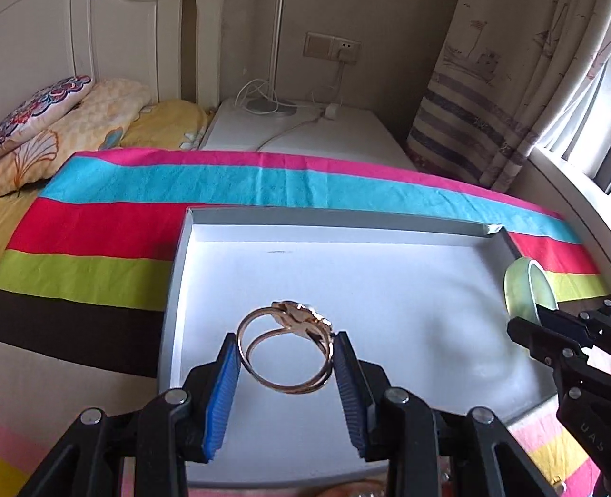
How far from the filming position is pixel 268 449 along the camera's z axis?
122 millimetres

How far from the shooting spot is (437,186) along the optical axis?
1.118 ft

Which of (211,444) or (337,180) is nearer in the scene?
(211,444)

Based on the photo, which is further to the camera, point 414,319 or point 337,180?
point 337,180

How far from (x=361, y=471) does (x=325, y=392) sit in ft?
0.166

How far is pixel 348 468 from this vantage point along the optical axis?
0.120 metres

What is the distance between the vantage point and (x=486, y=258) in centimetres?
25.5

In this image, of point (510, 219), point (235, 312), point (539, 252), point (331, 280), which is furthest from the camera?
point (510, 219)

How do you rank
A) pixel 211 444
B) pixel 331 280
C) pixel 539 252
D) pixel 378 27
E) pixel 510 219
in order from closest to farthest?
pixel 211 444 < pixel 331 280 < pixel 539 252 < pixel 510 219 < pixel 378 27

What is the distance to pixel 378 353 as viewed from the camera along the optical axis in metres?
0.171

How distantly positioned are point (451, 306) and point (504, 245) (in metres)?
0.106

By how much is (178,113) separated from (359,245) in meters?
0.746

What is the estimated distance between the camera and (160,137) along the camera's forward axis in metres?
0.635

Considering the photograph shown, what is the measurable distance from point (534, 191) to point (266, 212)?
0.613 m

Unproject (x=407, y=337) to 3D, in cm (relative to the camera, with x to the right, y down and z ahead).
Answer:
(6.9, 5.8, 18.3)

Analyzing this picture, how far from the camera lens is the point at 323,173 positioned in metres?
0.310

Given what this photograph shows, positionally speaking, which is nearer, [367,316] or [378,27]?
[367,316]

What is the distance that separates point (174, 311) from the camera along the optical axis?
0.149m

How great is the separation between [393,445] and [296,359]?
10.5cm

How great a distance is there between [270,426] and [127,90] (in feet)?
3.091

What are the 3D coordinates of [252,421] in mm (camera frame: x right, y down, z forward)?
(-26, 89, 131)

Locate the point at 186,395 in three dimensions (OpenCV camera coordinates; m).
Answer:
(-0.033, 0.041, 0.070)

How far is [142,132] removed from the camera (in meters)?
0.641
